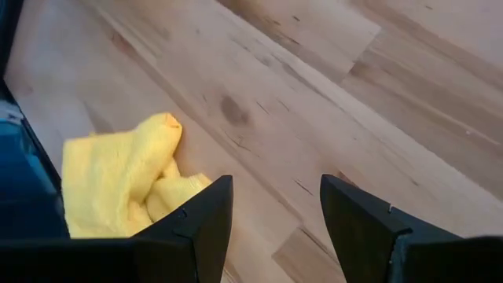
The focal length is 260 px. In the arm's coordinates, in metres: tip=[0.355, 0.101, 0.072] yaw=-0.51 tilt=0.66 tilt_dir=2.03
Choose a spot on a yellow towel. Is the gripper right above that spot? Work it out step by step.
Yellow towel: at (124, 185)
Where the gripper would land: (334, 167)
Gap right in the picture ≈ -0.155 m
Gap up in the picture ≈ -0.018 m
Picture right, in the arm's axes = (cos(yaw), sin(yaw)) = (cos(-0.51), sin(-0.51)) = (0.873, -0.488)
Picture up, in the arm's axes = (-sin(yaw), cos(yaw)) = (0.488, 0.873)
Move = gap right · picture right + gap up · picture up = -0.155 · (0.873, -0.488) + (-0.018) · (0.488, 0.873) = (-0.144, 0.060) m
Goal = tip + move = (0.355, 0.101) + (-0.144, 0.060) = (0.211, 0.161) m
Length of the move = √((-0.144)² + 0.060²) = 0.156 m
Lined up (within 0.02 m)? 0.156 ≥ 0.02, so no
